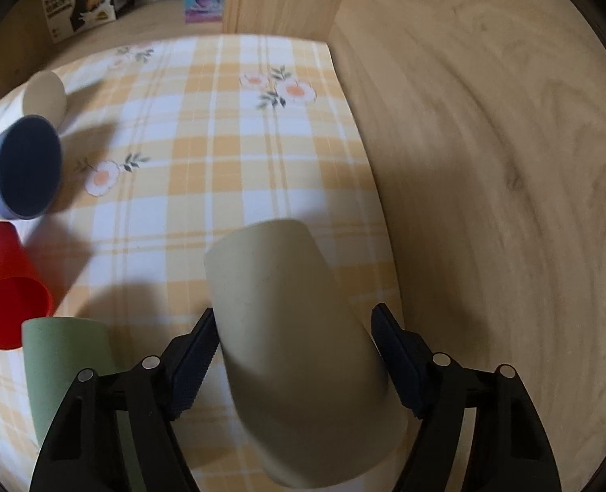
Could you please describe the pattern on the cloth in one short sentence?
It has a yellow and white plaid pattern with small pink flowers and green leaves.
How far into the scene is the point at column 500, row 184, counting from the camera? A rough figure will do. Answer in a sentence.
The scene depth at the point at column 500, row 184 is 9 cm.
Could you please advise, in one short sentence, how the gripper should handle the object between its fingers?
Close the fingers gently and evenly on its sides so that it isn't crushed or allowed to slip.
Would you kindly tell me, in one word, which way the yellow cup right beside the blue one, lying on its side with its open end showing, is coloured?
Red
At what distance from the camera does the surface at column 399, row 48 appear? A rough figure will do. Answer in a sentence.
The depth of the surface at column 399, row 48 is 13 cm.
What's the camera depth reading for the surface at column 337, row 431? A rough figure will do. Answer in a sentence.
The surface at column 337, row 431 lies at roughly 7 cm from the camera.
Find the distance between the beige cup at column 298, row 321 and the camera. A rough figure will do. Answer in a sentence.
From the lens, the beige cup at column 298, row 321 is about 9 cm away.
